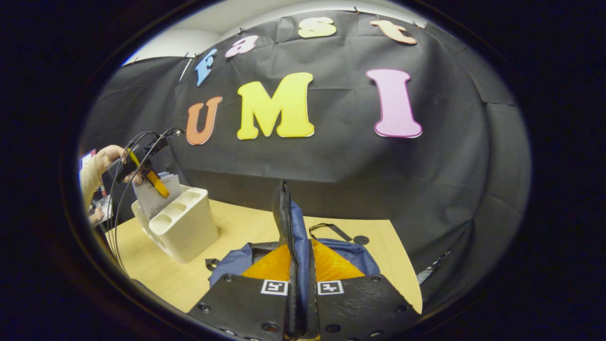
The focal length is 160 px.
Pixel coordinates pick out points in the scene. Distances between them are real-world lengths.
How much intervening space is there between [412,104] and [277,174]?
0.58m

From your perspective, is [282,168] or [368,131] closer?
[368,131]

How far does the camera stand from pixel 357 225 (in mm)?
526

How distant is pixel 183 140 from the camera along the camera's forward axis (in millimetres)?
731

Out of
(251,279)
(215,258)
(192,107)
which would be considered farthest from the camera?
(192,107)

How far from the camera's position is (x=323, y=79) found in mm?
468

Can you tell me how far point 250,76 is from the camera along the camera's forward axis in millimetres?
547

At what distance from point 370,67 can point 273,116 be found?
0.46 metres

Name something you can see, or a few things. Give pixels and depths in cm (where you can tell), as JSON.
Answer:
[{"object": "table", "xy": [241, 227], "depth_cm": 50.2}, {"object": "schoolbag", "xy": [293, 222]}, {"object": "bookshelf", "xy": [187, 227], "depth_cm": 29.5}]

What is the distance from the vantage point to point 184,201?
354 mm

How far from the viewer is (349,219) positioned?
22.29 inches

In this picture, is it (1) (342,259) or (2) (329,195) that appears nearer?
(1) (342,259)

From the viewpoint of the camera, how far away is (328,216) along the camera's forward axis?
0.59 meters

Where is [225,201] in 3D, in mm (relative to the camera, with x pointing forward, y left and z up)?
(700, 403, -156)

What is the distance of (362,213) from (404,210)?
0.17m

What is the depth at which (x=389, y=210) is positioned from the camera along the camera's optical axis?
1.686 ft

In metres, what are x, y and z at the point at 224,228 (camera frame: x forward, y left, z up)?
(0.480, 0.298, -0.233)

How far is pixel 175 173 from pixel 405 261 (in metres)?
1.38
